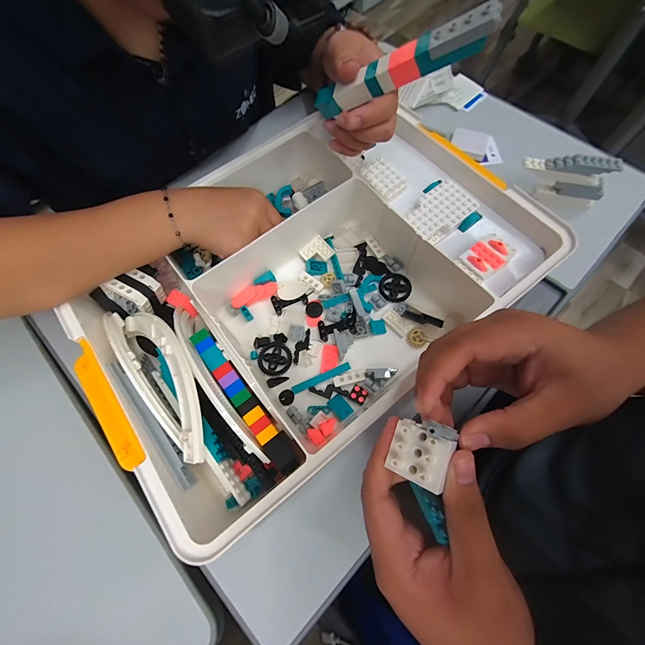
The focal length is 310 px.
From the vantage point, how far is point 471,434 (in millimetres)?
176

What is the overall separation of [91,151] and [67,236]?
0.417 feet

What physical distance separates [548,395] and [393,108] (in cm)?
23.4

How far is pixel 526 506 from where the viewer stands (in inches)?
10.99

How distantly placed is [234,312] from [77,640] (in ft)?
1.025

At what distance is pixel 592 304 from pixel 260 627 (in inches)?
46.77

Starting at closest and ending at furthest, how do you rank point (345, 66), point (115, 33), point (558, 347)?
point (558, 347)
point (345, 66)
point (115, 33)

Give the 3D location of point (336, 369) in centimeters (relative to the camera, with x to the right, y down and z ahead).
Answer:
(1.4, 4.7, 31.6)

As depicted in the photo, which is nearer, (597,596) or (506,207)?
(597,596)

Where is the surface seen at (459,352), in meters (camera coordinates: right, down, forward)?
(0.079, 0.017, 0.179)

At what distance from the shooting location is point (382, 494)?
17.9 centimetres

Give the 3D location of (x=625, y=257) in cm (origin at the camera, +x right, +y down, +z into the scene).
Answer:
(100.4, -21.4, 102.4)

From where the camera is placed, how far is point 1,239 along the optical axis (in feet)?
0.777

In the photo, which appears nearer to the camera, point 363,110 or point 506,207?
point 363,110

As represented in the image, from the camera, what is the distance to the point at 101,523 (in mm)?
342

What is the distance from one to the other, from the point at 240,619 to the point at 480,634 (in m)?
0.204

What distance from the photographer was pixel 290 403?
31.2 centimetres

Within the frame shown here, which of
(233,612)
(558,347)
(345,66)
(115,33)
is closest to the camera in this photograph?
(558,347)

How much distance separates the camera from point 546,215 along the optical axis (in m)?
0.299

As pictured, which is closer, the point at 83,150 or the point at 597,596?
the point at 597,596

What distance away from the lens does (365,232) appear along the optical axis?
382 mm

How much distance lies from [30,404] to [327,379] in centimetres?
37.1

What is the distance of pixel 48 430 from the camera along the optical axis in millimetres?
380
